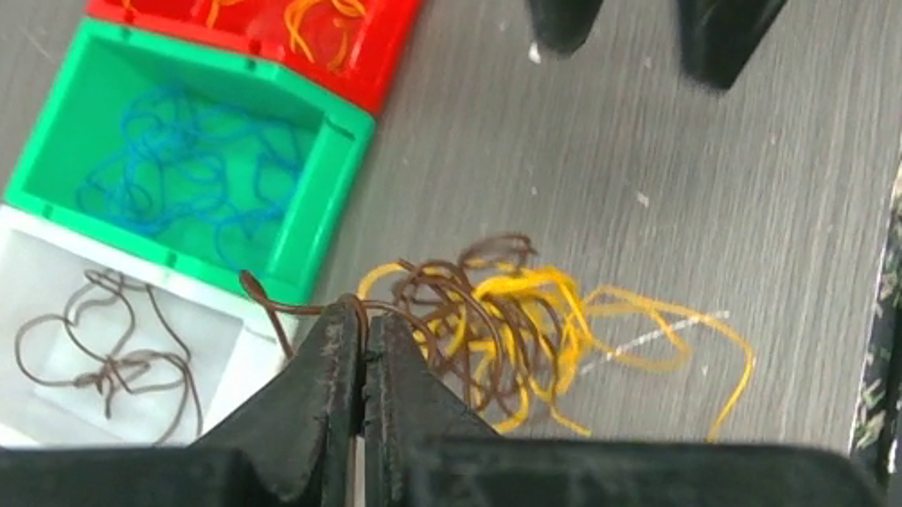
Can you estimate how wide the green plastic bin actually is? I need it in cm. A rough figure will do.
12
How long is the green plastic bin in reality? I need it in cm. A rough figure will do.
18
